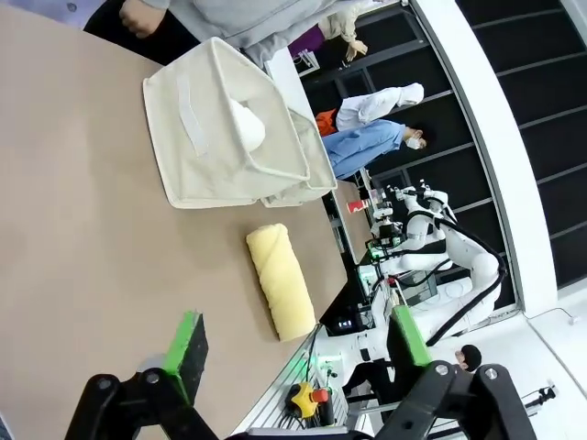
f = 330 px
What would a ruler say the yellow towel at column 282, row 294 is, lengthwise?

Approximately 210 mm.

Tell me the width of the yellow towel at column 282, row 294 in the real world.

Approximately 78 mm.

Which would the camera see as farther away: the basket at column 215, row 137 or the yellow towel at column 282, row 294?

The yellow towel.

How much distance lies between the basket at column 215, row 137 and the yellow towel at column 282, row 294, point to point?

Approximately 301 mm.

